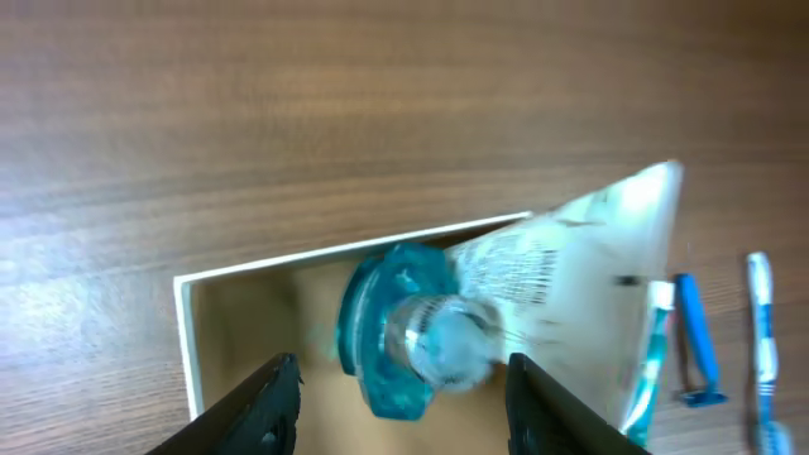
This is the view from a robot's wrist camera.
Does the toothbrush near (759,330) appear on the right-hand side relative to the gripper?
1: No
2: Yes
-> 2: Yes
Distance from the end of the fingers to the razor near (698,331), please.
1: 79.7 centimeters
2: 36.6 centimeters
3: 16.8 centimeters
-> 2: 36.6 centimeters
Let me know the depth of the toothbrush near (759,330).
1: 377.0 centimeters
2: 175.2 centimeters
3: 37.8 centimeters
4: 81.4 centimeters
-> 3: 37.8 centimeters
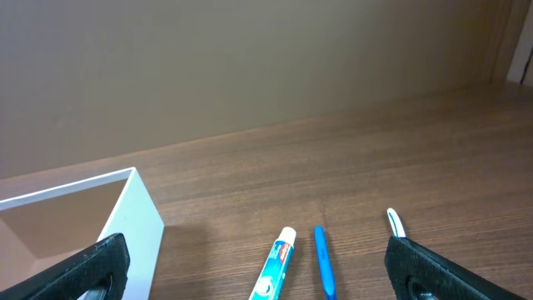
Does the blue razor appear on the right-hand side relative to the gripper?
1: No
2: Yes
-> 2: Yes
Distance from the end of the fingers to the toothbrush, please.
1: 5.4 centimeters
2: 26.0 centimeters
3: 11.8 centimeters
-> 2: 26.0 centimeters
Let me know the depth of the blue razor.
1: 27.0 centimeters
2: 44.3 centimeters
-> 1: 27.0 centimeters
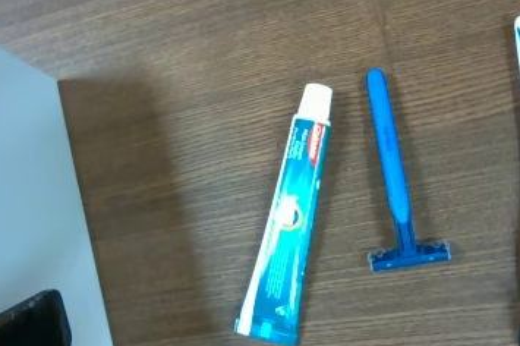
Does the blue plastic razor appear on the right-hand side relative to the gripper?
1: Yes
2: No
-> 1: Yes
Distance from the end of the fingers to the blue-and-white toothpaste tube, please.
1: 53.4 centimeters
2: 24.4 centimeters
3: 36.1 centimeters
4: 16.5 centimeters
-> 4: 16.5 centimeters
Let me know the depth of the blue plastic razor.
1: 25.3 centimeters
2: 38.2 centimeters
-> 1: 25.3 centimeters
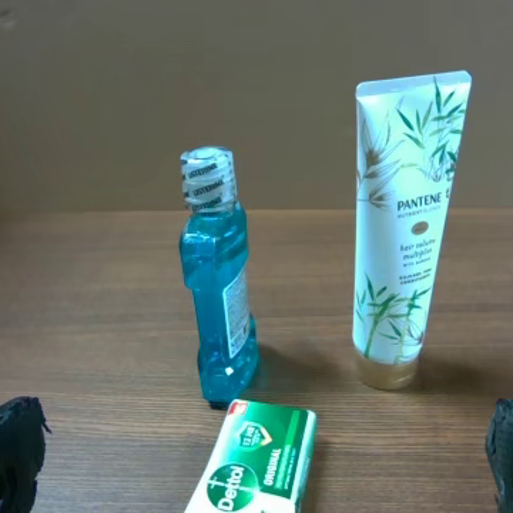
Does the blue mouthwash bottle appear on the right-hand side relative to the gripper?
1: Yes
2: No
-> 2: No
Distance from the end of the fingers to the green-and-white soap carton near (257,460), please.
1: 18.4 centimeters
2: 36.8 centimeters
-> 1: 18.4 centimeters
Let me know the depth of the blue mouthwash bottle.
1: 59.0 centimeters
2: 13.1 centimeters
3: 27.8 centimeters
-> 3: 27.8 centimeters
